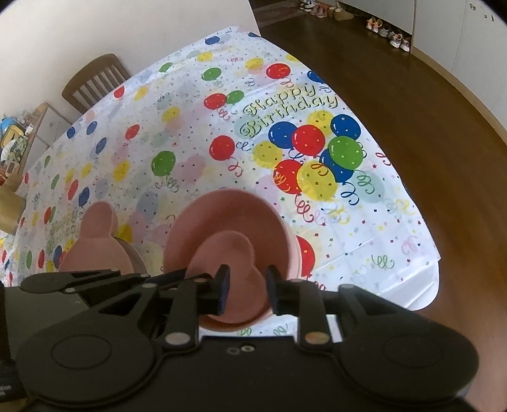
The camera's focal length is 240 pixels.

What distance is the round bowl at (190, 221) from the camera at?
Depth: 187 millimetres.
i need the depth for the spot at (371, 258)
The depth is 225 millimetres.
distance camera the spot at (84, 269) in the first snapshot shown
Approximately 277 millimetres.
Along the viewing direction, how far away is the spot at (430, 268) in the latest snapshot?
The depth is 199 millimetres.
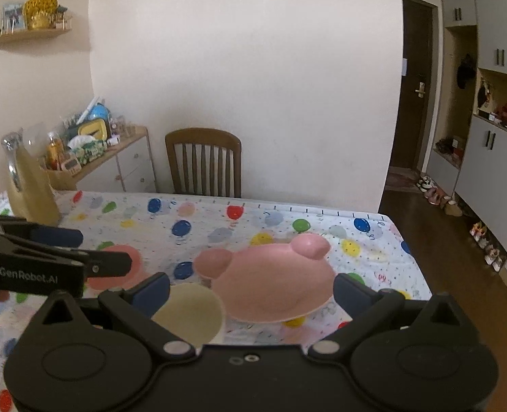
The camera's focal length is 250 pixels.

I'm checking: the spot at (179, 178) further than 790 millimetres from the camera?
Yes
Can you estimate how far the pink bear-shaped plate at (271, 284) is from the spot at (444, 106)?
It comes to 3009 millimetres.
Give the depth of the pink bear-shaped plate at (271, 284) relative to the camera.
I'd say 411 millimetres.
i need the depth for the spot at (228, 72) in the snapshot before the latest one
Roughly 418 millimetres.
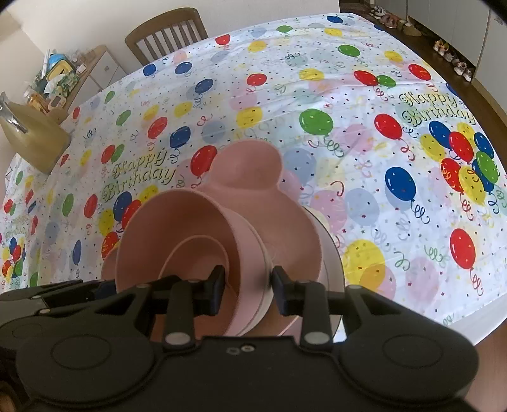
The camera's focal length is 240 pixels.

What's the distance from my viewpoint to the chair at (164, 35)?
The depth is 921 millimetres.
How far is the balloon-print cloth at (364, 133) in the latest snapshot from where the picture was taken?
Roughly 276 millimetres from the viewpoint.
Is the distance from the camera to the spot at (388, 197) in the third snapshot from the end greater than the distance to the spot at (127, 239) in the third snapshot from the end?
No
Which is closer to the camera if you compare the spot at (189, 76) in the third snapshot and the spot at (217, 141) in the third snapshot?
The spot at (217, 141) in the third snapshot is in front.
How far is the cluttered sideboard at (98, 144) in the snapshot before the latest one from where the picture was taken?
Estimated at 933 millimetres.
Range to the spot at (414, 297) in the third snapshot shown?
The camera is 188 millimetres from the spot at (414, 297) in the third snapshot shown.
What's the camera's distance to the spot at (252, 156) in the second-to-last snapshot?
1291 millimetres from the camera.
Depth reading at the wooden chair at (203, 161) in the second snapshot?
It's 1301 millimetres away.
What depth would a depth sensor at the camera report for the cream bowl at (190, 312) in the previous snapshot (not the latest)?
Its depth is about 328 millimetres.
